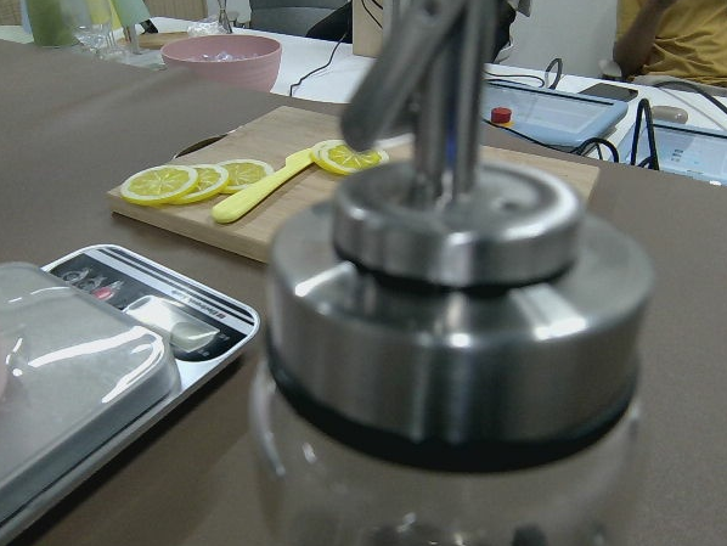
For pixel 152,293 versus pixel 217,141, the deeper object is pixel 217,141.
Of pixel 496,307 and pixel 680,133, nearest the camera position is pixel 496,307.
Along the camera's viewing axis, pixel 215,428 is 266 mm out.
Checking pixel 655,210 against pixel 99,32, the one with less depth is pixel 655,210.
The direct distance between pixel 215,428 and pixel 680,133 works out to 794 mm.
